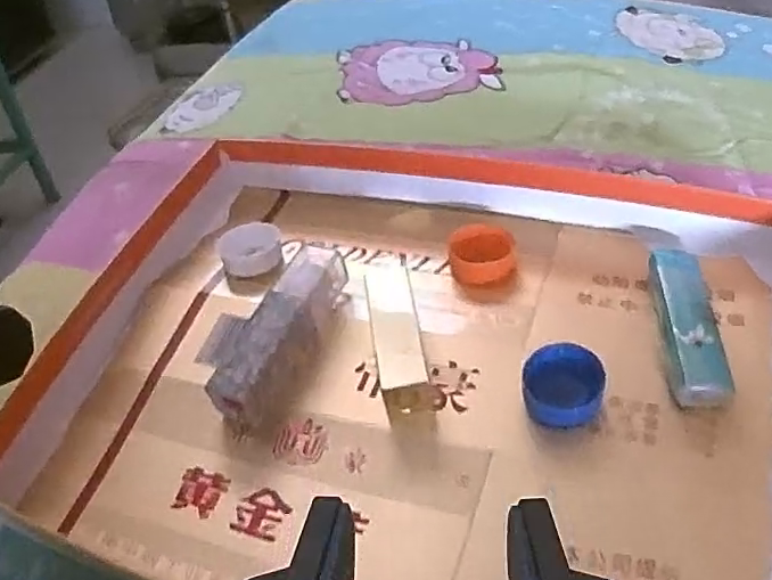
1. With the gripper opened to 58 millimeters, will the blue cap fit between the fingers?
A. No
B. Yes
B
